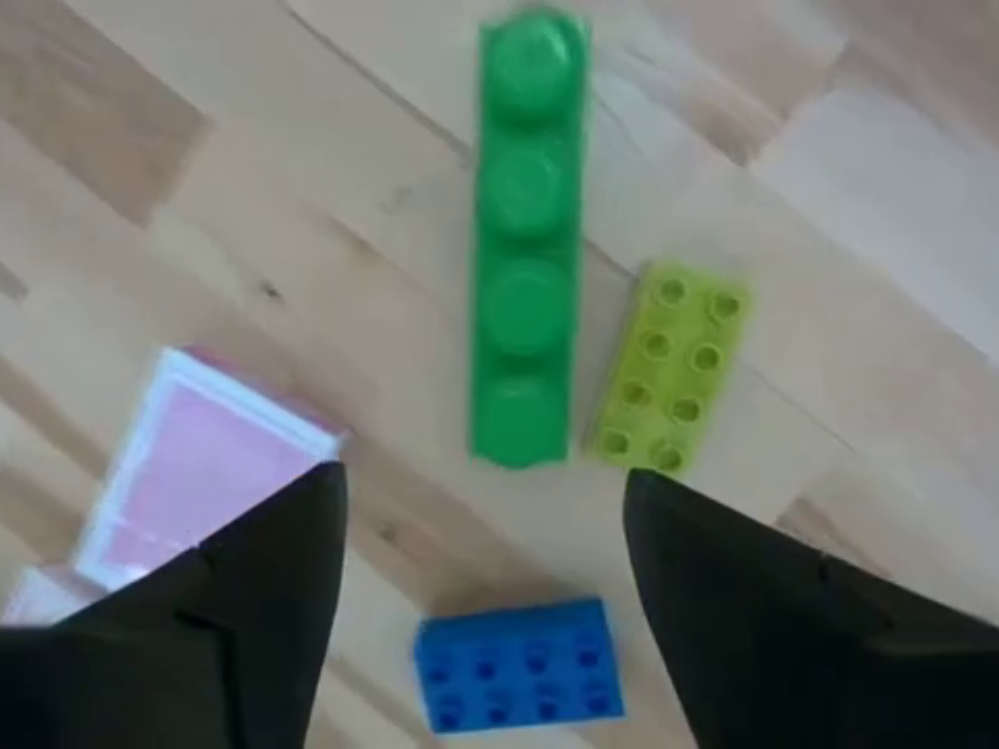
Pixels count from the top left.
[request] would 0.06 m of forward travel leave the gripper short of the long green brick @ 535,44
Answer yes or no.
[reply] yes
[request] Say the move that gets the fingers lined up with the long green brick @ 535,44.
[reply] 0.016 m right, 0.074 m up
